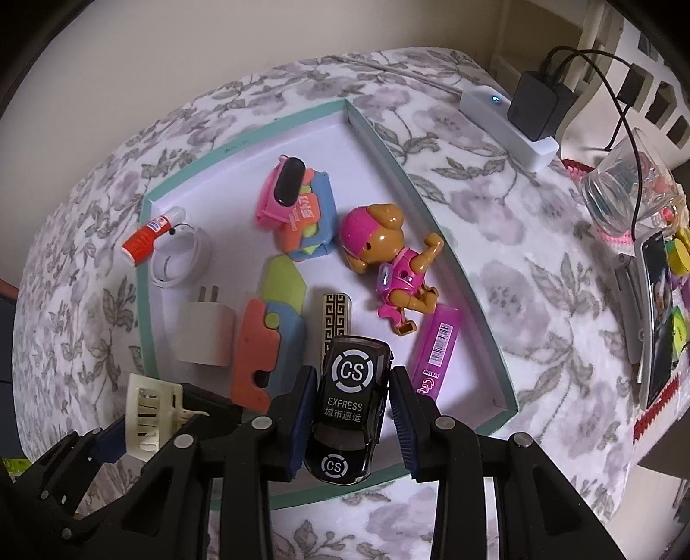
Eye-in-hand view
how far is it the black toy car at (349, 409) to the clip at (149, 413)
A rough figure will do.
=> About 0.12 metres.
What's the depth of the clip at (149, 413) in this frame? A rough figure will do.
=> About 0.11 metres.
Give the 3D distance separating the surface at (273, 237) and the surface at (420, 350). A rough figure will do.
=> About 0.13 metres.
